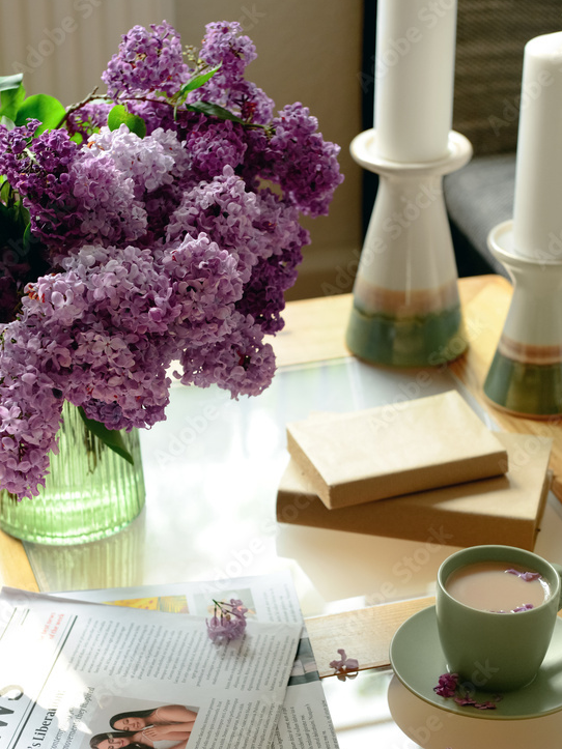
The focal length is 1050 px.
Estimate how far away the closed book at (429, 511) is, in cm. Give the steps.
Edge pixels: (278, 485), (547, 492)
True size ≈ 25.1 cm
Size in pixels = sqrt((547 - 278)^2 + (492 - 485)^2) = 269 px
Depth = focal length * true size / size in pixels = 1050 * 25.1 / 269 = 98.0 cm
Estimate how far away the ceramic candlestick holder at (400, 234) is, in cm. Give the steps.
Edge pixels: (372, 129), (367, 362)
True size ≈ 27.3 cm
Size in pixels = sqrt((372 - 367)^2 + (362 - 129)^2) = 233 px
Depth = focal length * true size / size in pixels = 1050 * 27.3 / 233 = 123.0 cm
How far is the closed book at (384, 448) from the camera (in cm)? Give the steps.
Edge pixels: (299, 468), (488, 429)
True size ≈ 18.5 cm
Size in pixels = sqrt((488 - 299)^2 + (468 - 429)^2) = 193 px
Depth = focal length * true size / size in pixels = 1050 * 18.5 / 193 = 100.6 cm
